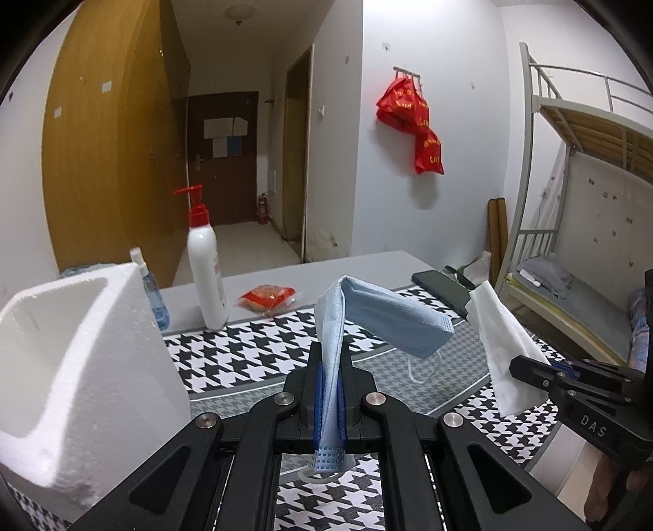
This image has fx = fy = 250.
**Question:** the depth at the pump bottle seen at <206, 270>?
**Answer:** 29 centimeters.

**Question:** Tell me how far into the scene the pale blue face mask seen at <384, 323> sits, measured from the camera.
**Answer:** Maybe 14 centimeters.

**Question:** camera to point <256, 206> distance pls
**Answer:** I'd estimate 363 centimeters.

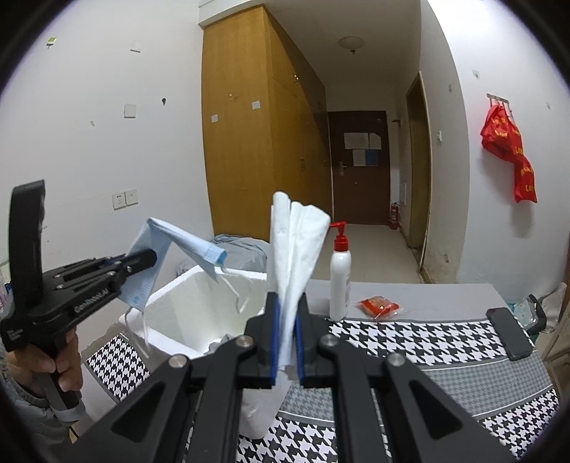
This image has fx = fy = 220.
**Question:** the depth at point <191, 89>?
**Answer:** 128 centimeters.

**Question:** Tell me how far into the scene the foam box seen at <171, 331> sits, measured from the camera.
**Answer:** Maybe 27 centimeters.

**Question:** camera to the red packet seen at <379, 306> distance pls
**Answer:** I'd estimate 41 centimeters.

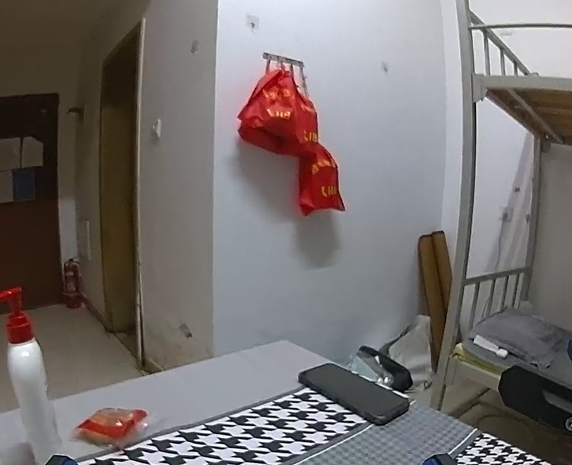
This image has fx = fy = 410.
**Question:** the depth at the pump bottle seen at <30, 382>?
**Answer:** 31 centimeters.

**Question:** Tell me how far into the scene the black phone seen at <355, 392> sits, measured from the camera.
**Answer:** Maybe 53 centimeters.

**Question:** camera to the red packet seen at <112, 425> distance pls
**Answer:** I'd estimate 39 centimeters.

